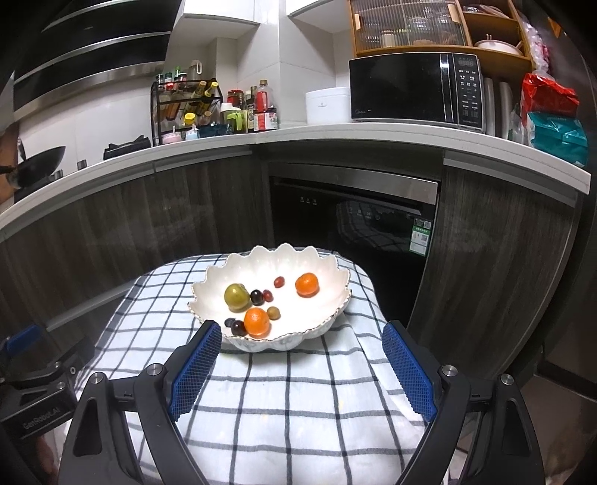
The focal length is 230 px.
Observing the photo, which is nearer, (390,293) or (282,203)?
(390,293)

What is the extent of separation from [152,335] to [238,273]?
230 mm

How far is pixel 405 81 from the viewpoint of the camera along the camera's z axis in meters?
0.47

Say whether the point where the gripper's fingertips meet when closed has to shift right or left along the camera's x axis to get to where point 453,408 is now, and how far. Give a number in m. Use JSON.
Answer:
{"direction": "right", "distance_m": 0.048}

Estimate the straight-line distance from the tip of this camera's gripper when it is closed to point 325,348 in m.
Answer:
0.23

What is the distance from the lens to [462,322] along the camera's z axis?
450mm

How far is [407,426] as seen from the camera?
0.18 metres

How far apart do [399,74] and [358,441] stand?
838mm

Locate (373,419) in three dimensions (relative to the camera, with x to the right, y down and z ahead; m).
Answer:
(0.083, 0.188, 0.208)

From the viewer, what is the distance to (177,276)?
1.756ft

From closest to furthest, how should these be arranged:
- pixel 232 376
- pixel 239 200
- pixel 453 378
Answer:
pixel 453 378, pixel 232 376, pixel 239 200

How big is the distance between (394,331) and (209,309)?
36.7 centimetres

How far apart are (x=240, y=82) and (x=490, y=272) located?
53.36 inches

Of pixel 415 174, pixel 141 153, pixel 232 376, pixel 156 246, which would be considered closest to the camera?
pixel 232 376

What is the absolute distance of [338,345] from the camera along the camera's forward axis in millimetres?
337

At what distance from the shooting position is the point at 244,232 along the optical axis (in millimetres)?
871

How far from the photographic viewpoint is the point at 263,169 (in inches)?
32.29

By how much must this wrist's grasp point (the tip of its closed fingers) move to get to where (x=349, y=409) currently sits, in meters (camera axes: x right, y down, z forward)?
(0.059, 0.152, 0.107)

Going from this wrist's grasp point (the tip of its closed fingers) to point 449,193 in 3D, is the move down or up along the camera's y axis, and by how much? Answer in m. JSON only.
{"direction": "up", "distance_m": 0.171}

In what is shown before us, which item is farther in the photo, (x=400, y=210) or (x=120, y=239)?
(x=120, y=239)

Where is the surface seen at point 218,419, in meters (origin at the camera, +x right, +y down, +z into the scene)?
(-0.107, 0.207, 0.225)

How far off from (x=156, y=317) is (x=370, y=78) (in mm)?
893

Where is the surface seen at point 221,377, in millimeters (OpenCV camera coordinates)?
(-118, 176, 289)

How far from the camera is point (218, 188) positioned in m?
0.73

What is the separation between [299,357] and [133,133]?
1.25 meters

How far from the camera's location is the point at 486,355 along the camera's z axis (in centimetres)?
40.9

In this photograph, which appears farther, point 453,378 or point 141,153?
point 141,153
